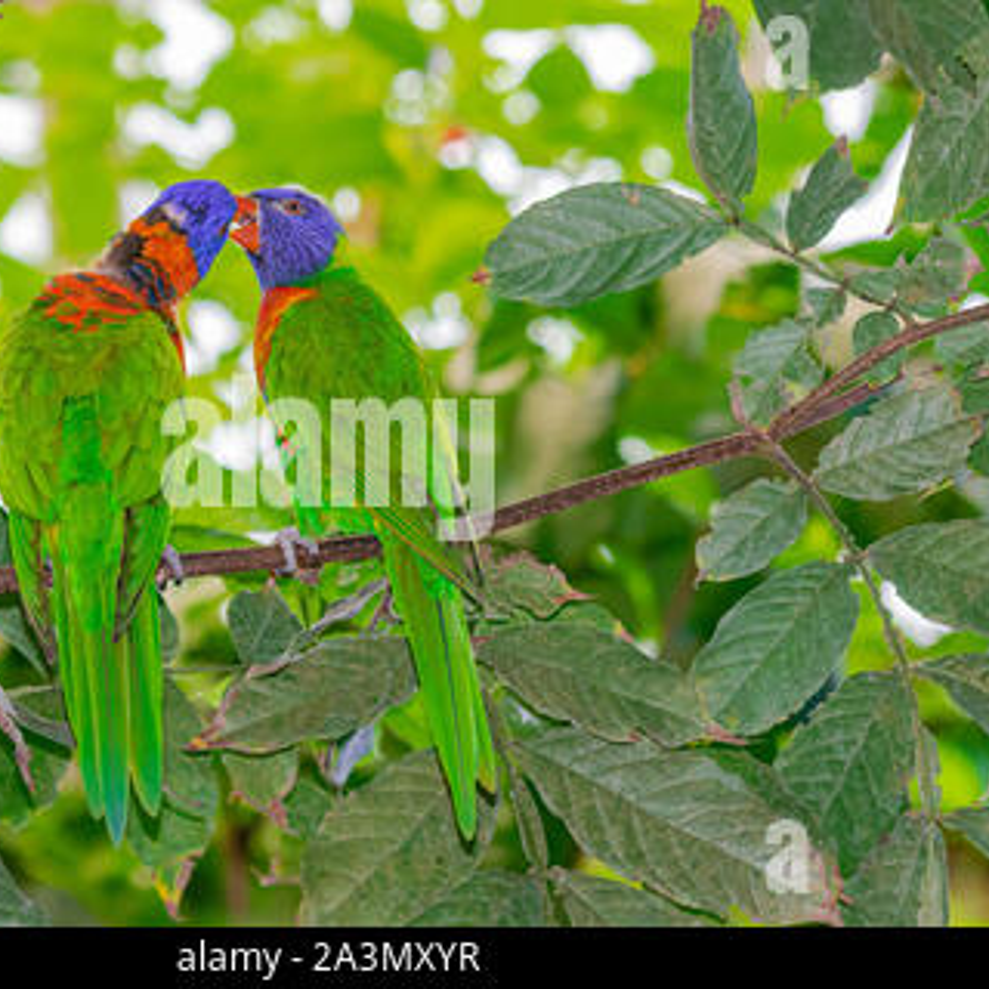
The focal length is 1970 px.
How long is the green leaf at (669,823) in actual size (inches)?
approximately 5.3 inches
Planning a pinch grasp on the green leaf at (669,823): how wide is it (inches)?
approximately 2.1 inches
